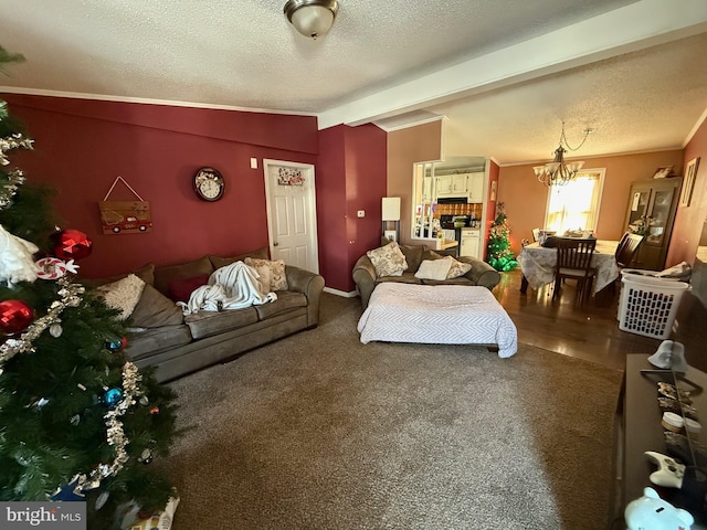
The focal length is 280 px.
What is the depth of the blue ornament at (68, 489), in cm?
91.9
